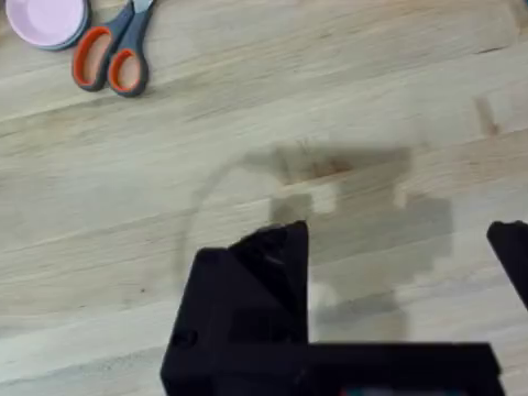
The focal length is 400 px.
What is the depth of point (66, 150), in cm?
43.5
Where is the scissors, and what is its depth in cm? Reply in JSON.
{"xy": [124, 31], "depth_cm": 42.2}
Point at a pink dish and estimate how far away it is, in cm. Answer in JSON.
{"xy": [45, 21], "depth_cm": 42.2}
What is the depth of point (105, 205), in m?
0.436
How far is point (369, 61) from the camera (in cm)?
43.0
